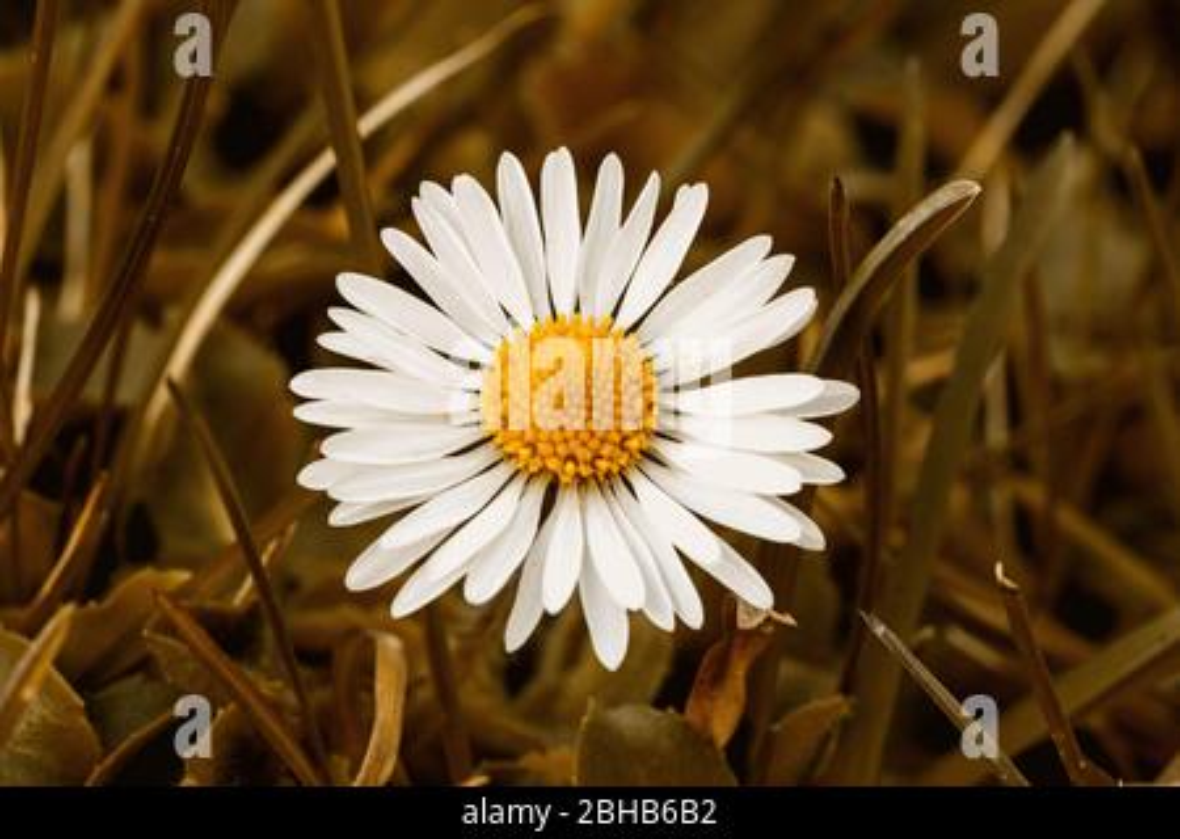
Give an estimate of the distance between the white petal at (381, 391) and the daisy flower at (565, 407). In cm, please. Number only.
0.8
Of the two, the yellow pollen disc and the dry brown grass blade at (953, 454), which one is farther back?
dry brown grass blade
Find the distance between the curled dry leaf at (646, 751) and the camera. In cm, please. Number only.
13.4
